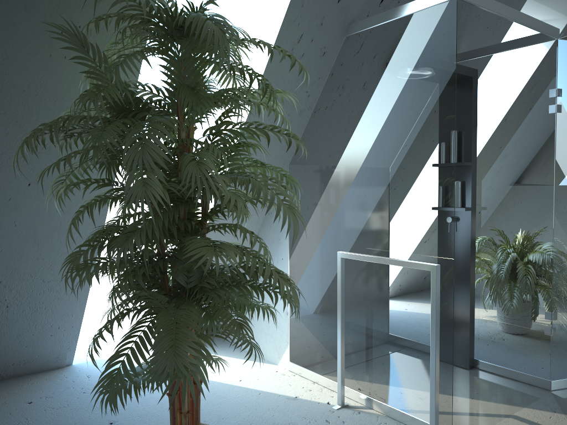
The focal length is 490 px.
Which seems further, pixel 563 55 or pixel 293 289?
pixel 563 55

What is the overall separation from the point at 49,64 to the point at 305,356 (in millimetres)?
2181

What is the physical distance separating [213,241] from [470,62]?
2414 millimetres

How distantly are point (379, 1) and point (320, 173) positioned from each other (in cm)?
101

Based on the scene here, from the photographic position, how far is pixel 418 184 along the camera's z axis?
2.40m

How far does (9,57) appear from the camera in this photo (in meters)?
1.96

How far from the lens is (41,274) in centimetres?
274

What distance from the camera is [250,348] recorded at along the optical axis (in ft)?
6.68

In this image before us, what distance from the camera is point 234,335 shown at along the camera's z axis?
1.51 metres

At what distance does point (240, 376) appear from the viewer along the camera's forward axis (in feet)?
10.4

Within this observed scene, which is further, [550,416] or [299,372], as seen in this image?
[299,372]

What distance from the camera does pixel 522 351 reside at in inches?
120

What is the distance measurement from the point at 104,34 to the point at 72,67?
0.65ft

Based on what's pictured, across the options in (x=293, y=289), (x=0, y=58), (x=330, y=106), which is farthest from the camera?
(x=330, y=106)

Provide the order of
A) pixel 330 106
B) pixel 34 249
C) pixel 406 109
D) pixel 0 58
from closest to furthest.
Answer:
pixel 0 58, pixel 406 109, pixel 34 249, pixel 330 106

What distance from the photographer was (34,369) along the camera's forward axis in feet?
10.6

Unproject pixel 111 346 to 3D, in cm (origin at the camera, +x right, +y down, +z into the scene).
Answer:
(-130, 101, 370)

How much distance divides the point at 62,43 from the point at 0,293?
4.78 feet

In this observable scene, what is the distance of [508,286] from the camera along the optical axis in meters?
3.10

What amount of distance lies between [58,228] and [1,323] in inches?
28.9

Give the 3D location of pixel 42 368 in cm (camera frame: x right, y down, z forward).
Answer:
(-159, 103, 324)

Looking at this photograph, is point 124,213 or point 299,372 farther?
point 299,372

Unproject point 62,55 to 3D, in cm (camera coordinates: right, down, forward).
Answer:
(-93, -66, 205)
